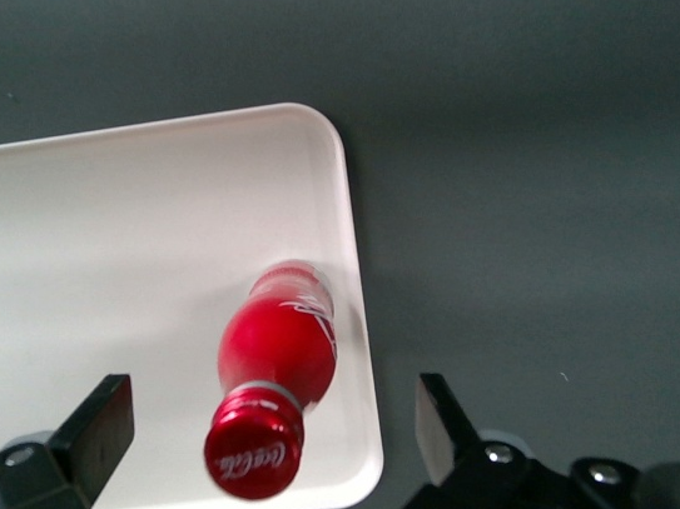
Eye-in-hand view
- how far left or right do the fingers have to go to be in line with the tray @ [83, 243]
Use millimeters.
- 135mm left
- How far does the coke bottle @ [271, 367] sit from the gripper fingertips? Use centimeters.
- 1.5cm
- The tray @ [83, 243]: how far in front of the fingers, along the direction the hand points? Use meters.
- 0.166m
